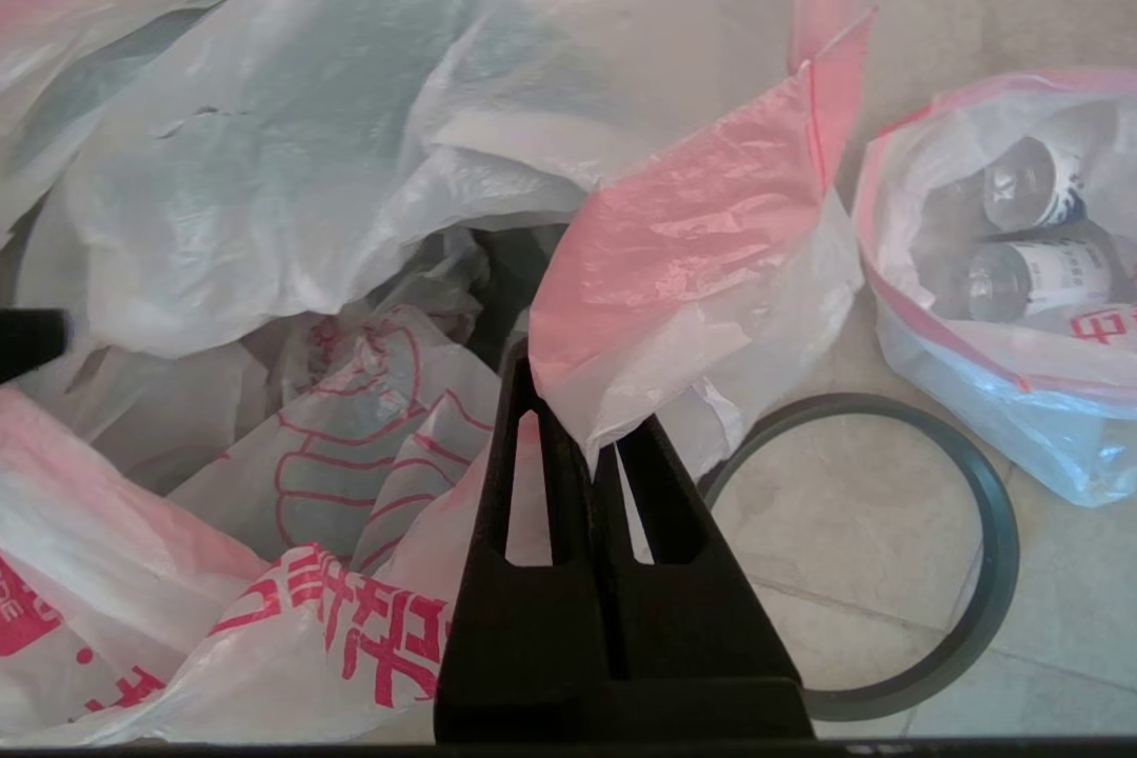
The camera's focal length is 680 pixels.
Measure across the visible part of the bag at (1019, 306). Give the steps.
Physical size ≈ 26.7 cm
Edge pixels: (1019, 74), (1019, 464)
Size in pixels = 464 - 74 = 390 px
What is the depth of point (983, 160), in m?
0.419
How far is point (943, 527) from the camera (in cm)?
52.0
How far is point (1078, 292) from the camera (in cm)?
39.5
